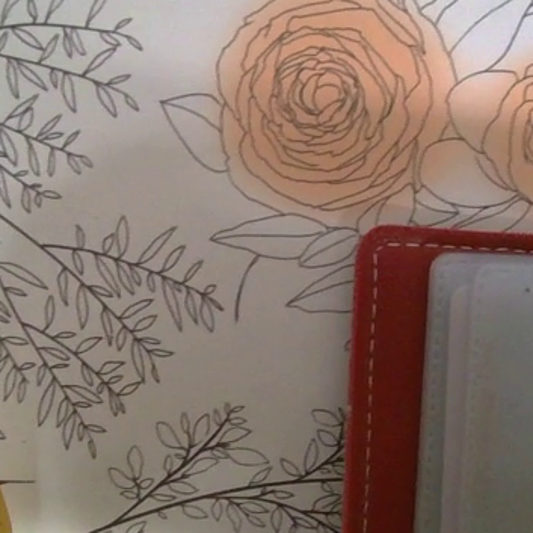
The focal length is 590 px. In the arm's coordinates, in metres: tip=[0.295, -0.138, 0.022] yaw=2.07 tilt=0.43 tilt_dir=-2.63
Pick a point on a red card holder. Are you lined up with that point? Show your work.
Red card holder: pixel (396, 255)
Going straight down, the gripper lands at: (297, 481)
Gap right in the picture ≈ 0.017 m
Gap up in the picture ≈ 0.039 m
Picture right, in the arm's axes = (cos(yaw), sin(yaw)) = (cos(2.07), sin(2.07)) = (-0.479, 0.878)
Picture up, in the arm's axes = (-sin(yaw), cos(yaw)) = (-0.878, -0.479)
Move = gap right · picture right + gap up · picture up = 0.017 · (-0.479, 0.878) + 0.039 · (-0.878, -0.479) = (-0.042, -0.004) m
New position = tip + move = (0.295, -0.138) + (-0.042, -0.004) = (0.253, -0.142) m
Distance to move = √((-0.042)² + (-0.004)²) = 0.042 m
Lined up (within 0.02 m)? 0.042 ≥ 0.02, so no
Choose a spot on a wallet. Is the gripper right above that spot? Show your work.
Wallet: pixel (527, 363)
Going straight down, the gripper lands at: (297, 481)
Gap right in the picture ≈ 0.037 m
Gap up in the picture ≈ 0.022 m
Picture right, in the arm's axes = (cos(yaw), sin(yaw)) = (cos(2.07), sin(2.07)) = (-0.479, 0.878)
Picture up, in the arm's axes = (-sin(yaw), cos(yaw)) = (-0.878, -0.479)
Move = gap right · picture right + gap up · picture up = 0.037 · (-0.479, 0.878) + 0.022 · (-0.878, -0.479) = (-0.037, 0.022) m
New position = tip + move = (0.295, -0.138) + (-0.037, 0.022) = (0.258, -0.116) m
Distance to move = √((-0.037)² + 0.022²) = 0.043 m
Lined up (within 0.02 m)? 0.043 ≥ 0.02, so no
